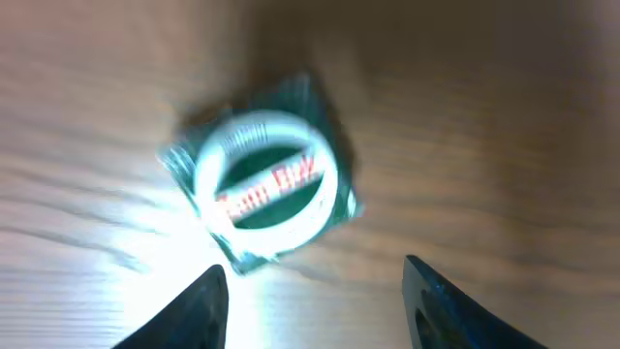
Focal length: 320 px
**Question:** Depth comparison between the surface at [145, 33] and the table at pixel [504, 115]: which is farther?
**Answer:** The table at pixel [504, 115].

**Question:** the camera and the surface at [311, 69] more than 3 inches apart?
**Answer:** Yep.

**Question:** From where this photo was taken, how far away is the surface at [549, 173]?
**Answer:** 7.3 inches.

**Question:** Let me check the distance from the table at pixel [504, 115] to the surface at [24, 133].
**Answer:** 9.0 inches.

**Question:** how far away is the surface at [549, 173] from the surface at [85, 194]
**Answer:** 9.8 inches.

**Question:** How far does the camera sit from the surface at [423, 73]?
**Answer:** 6.1 inches.

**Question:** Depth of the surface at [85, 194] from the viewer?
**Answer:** 5.5 inches.

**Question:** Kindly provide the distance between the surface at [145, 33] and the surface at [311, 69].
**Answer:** 2.8 inches.

